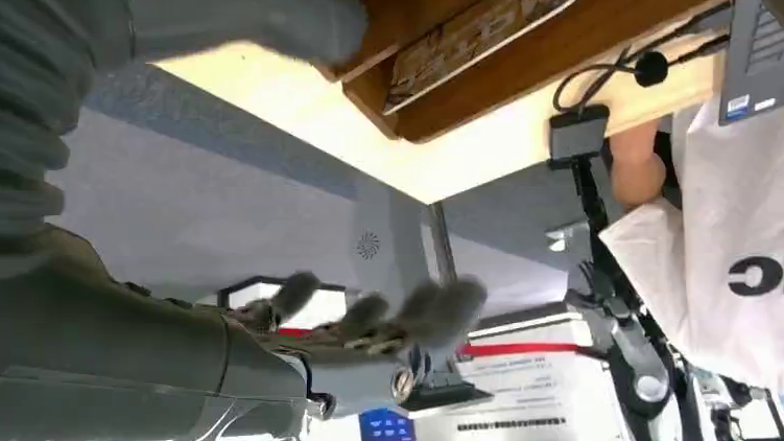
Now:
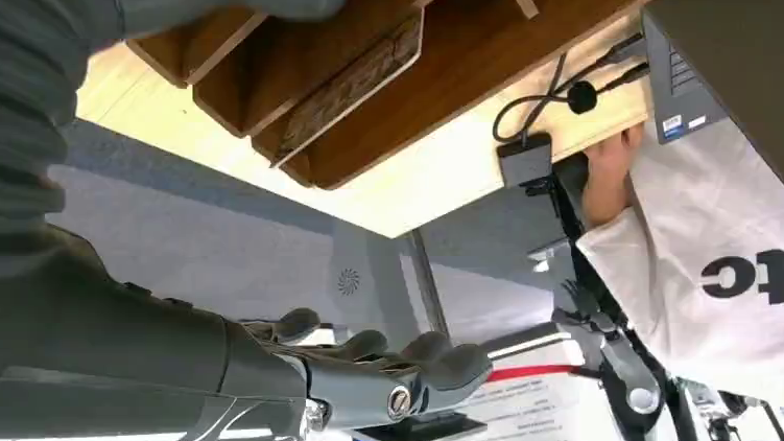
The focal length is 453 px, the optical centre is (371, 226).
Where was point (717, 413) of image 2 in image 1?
[721, 403]
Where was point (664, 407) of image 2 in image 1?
[671, 396]
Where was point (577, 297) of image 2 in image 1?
[592, 279]
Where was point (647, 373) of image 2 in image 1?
[658, 361]
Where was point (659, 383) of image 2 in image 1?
[668, 371]
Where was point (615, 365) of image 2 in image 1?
[625, 351]
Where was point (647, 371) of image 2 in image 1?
[658, 359]
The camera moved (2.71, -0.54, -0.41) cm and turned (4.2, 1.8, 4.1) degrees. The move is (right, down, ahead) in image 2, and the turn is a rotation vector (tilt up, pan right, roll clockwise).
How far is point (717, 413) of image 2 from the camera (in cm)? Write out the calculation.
Match in image 1: (721, 403)
Lens distortion: small
Without the rotation = (721, 403) rotated by (-4.2, -1.8, -4.1) degrees = (722, 412)
Shift in x = 722 - 717 = 5 px, too small to triangulate
Depth ≈ 339.8 cm
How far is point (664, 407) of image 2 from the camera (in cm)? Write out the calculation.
Match in image 1: (671, 396)
Lens distortion: small
Without the rotation = (671, 396) rotated by (-4.2, -1.8, -4.1) degrees = (672, 409)
Shift in x = 672 - 664 = 8 px, too small to triangulate
Depth ≈ 152.9 cm
